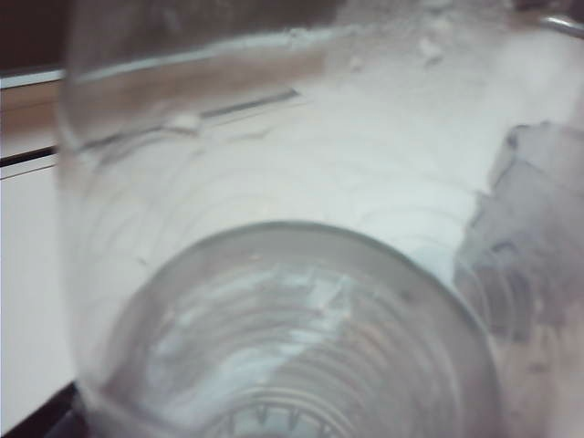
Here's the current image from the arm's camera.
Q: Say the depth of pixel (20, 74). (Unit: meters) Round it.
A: In this image, the depth of pixel (20, 74) is roughly 0.40 m.
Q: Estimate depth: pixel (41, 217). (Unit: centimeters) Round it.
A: From where the picture was taken, pixel (41, 217) is about 27 cm away.
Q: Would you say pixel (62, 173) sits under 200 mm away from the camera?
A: No
